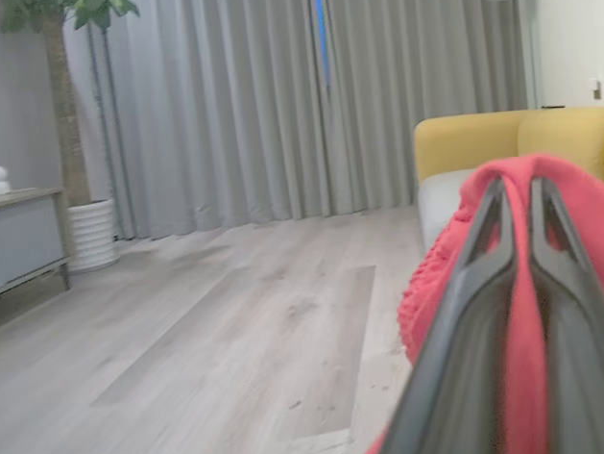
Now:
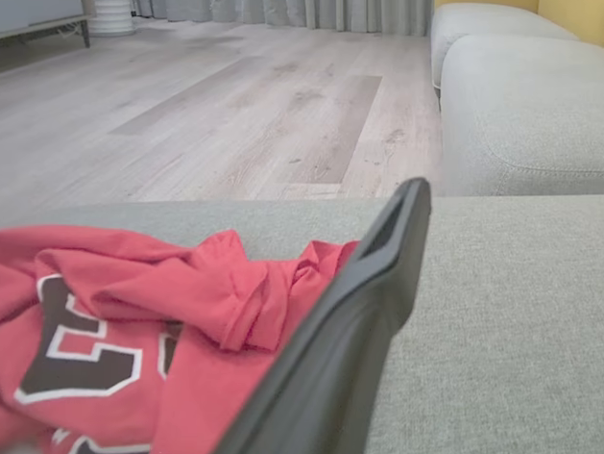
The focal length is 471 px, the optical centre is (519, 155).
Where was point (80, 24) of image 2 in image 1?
[59, 267]
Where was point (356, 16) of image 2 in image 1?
[342, 198]
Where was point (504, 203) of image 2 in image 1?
out of view
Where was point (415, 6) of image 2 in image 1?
[398, 178]
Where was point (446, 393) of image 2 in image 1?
out of view
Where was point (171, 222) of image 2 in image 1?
out of view
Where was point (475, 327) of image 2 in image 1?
out of view
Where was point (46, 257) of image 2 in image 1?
out of view
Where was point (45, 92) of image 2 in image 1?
[21, 360]
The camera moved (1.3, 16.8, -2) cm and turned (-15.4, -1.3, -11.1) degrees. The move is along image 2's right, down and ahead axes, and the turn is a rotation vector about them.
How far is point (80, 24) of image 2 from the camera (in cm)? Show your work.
Match in image 1: (59, 267)
Lens distortion: too large to triangulate
Depth ≈ 218.9 cm
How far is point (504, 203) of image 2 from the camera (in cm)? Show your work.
Match in image 1: out of view, so can't triangulate
Depth ≈ 42.9 cm
